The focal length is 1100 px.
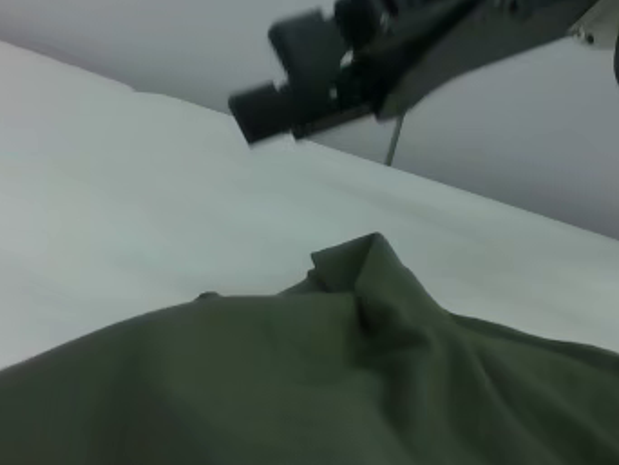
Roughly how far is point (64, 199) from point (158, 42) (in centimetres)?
37.9

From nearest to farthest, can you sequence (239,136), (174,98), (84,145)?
(84,145)
(239,136)
(174,98)

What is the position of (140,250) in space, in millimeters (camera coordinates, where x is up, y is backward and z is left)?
(-9, -518, 80)

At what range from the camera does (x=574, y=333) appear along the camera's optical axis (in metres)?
0.57

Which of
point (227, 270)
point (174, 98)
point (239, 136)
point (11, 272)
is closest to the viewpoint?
point (11, 272)

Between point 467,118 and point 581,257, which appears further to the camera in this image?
point 467,118

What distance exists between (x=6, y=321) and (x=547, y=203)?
520mm

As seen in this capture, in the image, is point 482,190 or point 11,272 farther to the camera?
point 482,190

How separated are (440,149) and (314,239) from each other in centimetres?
27.8

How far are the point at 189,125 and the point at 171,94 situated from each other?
0.13m

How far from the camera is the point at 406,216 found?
0.70 metres

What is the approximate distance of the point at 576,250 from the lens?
0.73 metres

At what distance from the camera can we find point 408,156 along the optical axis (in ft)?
2.84

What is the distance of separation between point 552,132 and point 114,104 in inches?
12.71

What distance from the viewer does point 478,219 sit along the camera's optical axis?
74.1 centimetres

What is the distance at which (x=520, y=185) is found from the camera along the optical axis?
2.763 ft

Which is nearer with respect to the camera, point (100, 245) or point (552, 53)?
point (100, 245)

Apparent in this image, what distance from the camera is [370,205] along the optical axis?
70.5cm

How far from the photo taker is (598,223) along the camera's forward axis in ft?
2.71

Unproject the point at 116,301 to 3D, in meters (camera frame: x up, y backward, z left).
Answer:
(-0.029, -0.454, 0.080)

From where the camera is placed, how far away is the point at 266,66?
2.917 feet

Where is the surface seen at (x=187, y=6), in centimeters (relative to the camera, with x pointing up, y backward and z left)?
(18.5, -90.1, 10.0)

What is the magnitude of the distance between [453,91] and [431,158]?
5.4 centimetres
